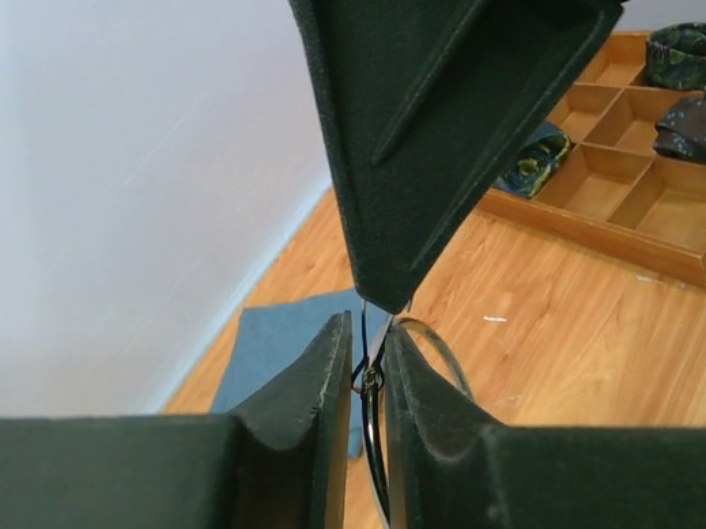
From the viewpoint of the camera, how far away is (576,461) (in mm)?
32

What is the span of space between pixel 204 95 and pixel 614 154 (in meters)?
0.542

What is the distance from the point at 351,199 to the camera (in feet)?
0.394

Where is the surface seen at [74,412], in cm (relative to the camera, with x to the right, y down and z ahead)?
(-38.4, 20.5, 74.0)

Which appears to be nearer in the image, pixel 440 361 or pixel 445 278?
pixel 440 361

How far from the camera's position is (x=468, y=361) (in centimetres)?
52.9

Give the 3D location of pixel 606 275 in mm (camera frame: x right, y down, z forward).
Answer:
(241, 10, 495)

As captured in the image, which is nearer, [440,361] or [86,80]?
[440,361]

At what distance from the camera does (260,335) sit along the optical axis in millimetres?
708

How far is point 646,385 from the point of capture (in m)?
0.417

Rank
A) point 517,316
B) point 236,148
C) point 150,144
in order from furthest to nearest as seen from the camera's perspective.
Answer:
point 236,148 > point 150,144 > point 517,316

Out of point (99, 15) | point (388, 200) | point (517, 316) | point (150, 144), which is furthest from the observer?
point (150, 144)

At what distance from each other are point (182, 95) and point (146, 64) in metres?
0.060

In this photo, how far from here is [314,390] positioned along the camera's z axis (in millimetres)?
91

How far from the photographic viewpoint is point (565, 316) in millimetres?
495

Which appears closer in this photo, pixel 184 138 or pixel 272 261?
pixel 184 138

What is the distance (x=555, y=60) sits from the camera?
0.357 ft

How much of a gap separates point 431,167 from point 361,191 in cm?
1.7

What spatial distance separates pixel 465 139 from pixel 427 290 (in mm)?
509

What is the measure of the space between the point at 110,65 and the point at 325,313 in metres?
0.415

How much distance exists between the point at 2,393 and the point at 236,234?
0.369m

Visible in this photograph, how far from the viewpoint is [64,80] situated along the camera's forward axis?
652 millimetres

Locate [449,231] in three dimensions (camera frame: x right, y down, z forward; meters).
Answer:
(0.023, -0.008, 0.124)
